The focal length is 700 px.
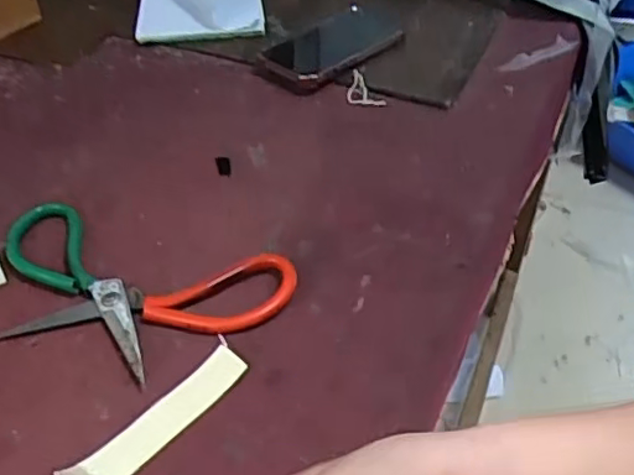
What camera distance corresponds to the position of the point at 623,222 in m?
1.490

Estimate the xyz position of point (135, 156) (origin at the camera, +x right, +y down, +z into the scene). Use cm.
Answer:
(-15.1, -6.7, 60.0)

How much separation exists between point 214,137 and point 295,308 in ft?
0.700

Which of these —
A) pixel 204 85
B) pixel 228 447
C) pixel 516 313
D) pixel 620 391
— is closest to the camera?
pixel 228 447

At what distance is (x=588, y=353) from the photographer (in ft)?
4.257

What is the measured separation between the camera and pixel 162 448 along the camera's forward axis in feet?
1.300

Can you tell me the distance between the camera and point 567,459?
0.879 ft

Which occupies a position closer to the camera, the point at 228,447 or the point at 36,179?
the point at 228,447

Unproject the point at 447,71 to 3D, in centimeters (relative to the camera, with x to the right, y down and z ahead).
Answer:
(12.9, -16.4, 70.0)

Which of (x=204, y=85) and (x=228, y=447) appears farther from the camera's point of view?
(x=204, y=85)

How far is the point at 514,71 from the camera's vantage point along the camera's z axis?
705mm

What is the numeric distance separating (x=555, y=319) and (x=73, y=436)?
3.687 ft

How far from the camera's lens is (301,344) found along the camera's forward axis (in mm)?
453

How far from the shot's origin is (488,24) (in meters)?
0.761

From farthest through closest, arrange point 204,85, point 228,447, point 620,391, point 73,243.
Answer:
point 620,391
point 204,85
point 73,243
point 228,447

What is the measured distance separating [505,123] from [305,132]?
184mm

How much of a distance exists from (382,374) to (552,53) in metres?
0.438

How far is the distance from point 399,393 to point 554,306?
3.415 ft

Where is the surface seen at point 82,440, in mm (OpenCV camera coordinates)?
(-135, 118, 405)

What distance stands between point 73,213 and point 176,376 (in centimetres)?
17.8

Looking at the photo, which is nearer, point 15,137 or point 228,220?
point 228,220

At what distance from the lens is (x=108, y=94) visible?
67.6 centimetres

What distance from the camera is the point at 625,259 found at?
141.5 cm
